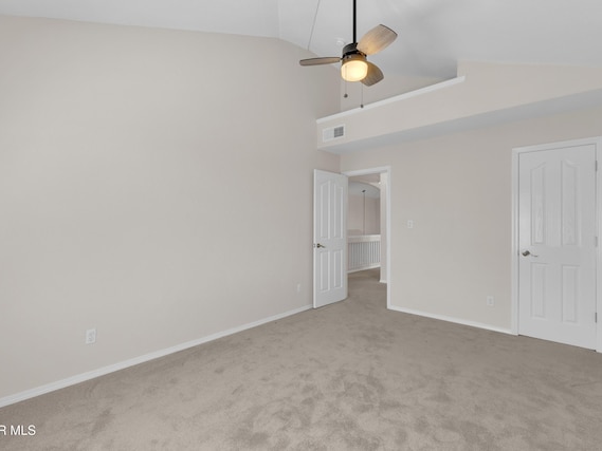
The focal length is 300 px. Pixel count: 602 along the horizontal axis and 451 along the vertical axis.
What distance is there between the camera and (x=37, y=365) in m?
2.29

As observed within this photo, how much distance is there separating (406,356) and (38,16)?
4.23 meters

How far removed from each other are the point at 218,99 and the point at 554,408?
160 inches

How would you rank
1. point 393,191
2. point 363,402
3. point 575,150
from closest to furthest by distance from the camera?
1. point 363,402
2. point 575,150
3. point 393,191

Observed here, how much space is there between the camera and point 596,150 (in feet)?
9.90

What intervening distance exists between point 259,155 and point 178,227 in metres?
1.40

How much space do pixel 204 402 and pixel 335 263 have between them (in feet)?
9.96

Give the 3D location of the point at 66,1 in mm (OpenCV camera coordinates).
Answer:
(-1754, -1674, 2205)

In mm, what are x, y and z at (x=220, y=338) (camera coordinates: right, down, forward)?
(-918, 1290, 3371)

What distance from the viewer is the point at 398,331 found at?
359 cm

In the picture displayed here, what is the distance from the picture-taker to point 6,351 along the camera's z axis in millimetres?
2159

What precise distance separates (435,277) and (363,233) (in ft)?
17.3

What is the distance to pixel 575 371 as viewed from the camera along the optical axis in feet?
8.51

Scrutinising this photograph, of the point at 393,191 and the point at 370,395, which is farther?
the point at 393,191

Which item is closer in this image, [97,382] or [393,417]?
[393,417]

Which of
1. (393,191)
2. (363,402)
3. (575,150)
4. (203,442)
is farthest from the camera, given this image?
(393,191)

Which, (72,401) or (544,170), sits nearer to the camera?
(72,401)

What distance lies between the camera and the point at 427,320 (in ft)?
13.1

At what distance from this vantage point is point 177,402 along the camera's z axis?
215cm

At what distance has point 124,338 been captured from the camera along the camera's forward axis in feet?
8.89

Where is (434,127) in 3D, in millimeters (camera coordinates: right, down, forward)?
(1623, -1200, 3611)

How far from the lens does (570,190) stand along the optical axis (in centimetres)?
315

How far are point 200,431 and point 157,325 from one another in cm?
137
